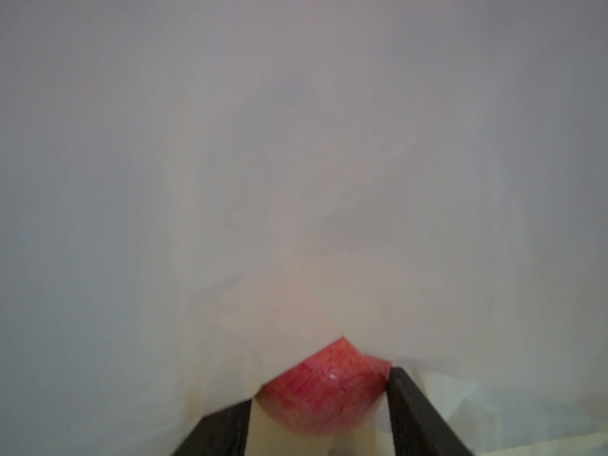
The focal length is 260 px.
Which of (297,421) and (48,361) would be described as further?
(48,361)

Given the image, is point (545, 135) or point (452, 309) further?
point (545, 135)

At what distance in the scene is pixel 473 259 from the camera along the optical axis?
0.503 ft

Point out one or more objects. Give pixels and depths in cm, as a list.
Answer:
- speckled red fruit (325,390): 8.3 cm

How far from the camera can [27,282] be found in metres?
0.172

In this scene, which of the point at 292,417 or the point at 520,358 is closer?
the point at 292,417

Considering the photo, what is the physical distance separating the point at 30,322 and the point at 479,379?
0.252m

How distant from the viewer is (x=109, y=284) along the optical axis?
0.166 metres

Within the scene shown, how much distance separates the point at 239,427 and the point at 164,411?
0.238ft

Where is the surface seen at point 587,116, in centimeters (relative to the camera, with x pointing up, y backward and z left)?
(9.1, -21.1, -24.8)

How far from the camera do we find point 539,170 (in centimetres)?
18.5

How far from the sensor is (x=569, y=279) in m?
0.141

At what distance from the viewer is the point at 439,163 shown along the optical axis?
0.650 feet

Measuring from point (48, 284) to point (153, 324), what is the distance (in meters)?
0.079

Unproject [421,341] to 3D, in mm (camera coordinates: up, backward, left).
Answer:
(-58, -132, -64)

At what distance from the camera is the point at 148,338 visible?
14.6cm

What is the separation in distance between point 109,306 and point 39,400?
4.9 centimetres

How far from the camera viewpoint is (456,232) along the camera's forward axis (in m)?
0.164
